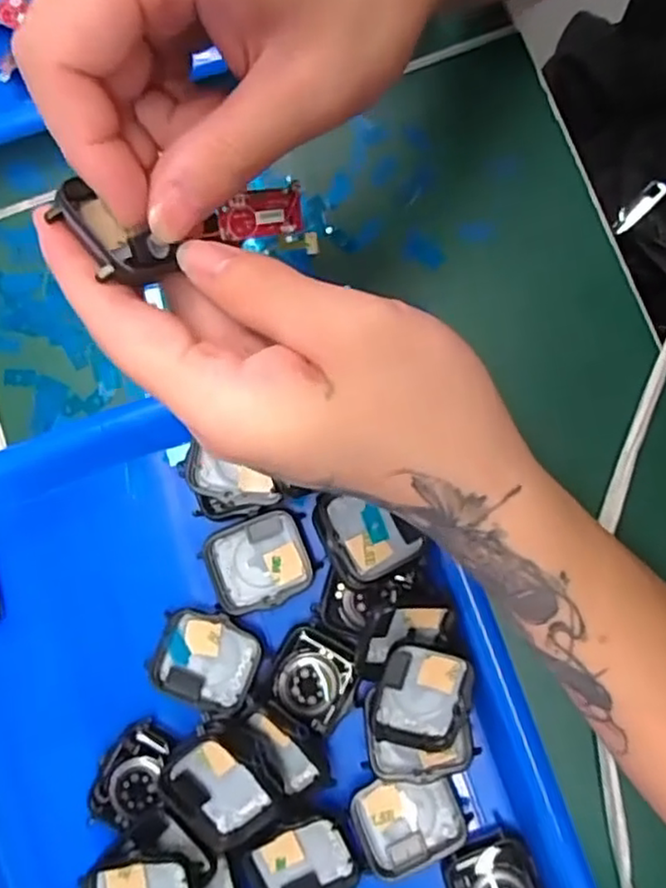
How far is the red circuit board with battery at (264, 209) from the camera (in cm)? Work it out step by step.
Edges: (216, 223), (301, 207)
Real span ≈ 2.7 cm
Span in the image = sqrt((301 - 216)^2 + (223 - 207)^2) = 86 px
Focal length ≈ 660 px
Depth = focal length * real span / span in the image = 660 * 2.7 / 86 = 20.7 cm
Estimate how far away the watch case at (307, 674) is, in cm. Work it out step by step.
Edges: (338, 640), (291, 718)
Real span ≈ 3.8 cm
Span in the image = sqrt((338 - 291)^2 + (718 - 640)^2) = 91 px
Depth = focal length * real span / span in the image = 660 * 3.8 / 91 = 27.6 cm
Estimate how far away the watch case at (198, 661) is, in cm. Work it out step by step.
Edges: (160, 638), (255, 677)
Real span ≈ 4.4 cm
Span in the image = sqrt((255 - 160)^2 + (677 - 638)^2) = 103 px
Depth = focal length * real span / span in the image = 660 * 4.4 / 103 = 28.2 cm
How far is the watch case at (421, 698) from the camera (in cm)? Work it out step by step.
Edges: (434, 649), (406, 747)
Real span ≈ 4.2 cm
Span in the image = sqrt((434 - 406)^2 + (747 - 649)^2) = 102 px
Depth = focal length * real span / span in the image = 660 * 4.2 / 102 = 27.2 cm
